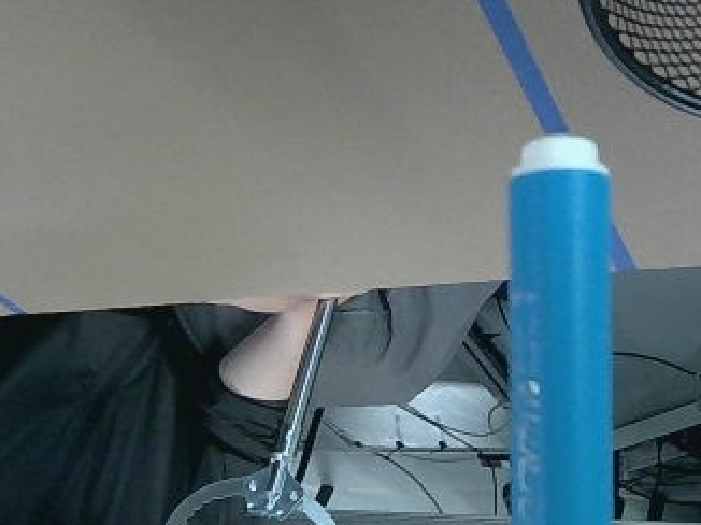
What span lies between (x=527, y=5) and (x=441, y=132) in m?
0.08

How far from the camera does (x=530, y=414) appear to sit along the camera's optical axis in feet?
0.43

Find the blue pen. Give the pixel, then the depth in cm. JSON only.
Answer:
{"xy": [562, 508], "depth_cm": 12.9}

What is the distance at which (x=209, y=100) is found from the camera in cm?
44.4

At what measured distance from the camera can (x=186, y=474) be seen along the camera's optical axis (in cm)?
114.6

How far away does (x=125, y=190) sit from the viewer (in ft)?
1.72

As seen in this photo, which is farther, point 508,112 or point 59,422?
point 59,422

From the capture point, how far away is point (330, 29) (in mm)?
387

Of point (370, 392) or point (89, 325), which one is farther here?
point (370, 392)

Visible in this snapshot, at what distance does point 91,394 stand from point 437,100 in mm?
768

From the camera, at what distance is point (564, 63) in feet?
1.20

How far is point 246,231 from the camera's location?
0.53m

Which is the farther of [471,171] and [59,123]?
[59,123]

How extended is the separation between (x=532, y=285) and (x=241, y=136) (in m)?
0.34

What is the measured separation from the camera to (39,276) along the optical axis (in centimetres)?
63.2

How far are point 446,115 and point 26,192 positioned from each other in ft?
0.83

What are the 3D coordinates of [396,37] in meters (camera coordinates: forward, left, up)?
(0.382, -0.018, 0.085)

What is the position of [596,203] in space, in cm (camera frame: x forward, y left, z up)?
(12.8, -3.2, 0.8)
